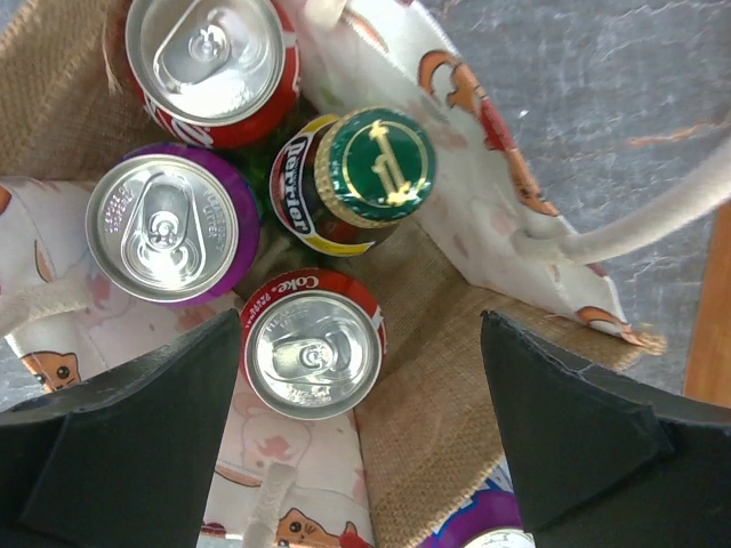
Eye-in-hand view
- Would you say the purple can at (171, 228) or the green-capped bottle at (371, 164) is farther from the camera?
1) the green-capped bottle 2) the purple can
- 2)
- what is distance of the red Coke can at (311, 344) to the camera
1) 6.1 cm 2) 3.6 cm 3) 10.3 cm 4) 17.4 cm
- 4)
- Which one's further back, pixel (652, 298) or the white handle at (639, 222)?
1) the white handle at (639, 222) 2) pixel (652, 298)
- 2)
- does the camera sit more than 50 cm from pixel (627, 295)
1) No 2) Yes
- 1)
- quick q: pixel (572, 441) farther from cam than pixel (690, 363)?
1) No 2) Yes
- 1)
- whether pixel (435, 291) is farther from the viewer than pixel (488, 440)
1) No 2) Yes
- 2)
